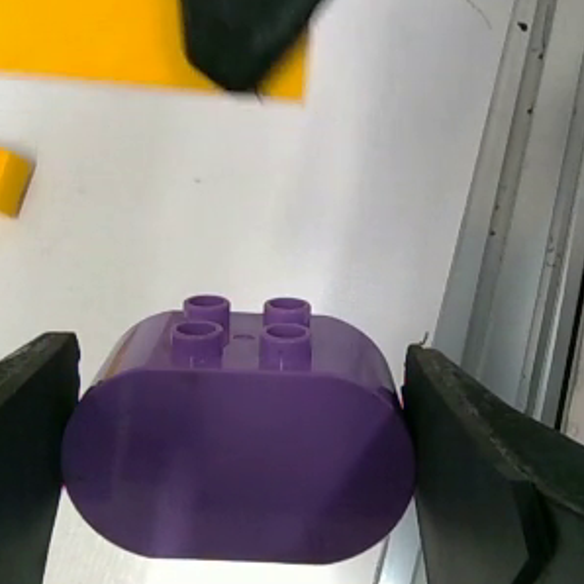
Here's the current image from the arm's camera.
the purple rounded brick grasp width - 2.4 inches
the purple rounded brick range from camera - 5.4 inches
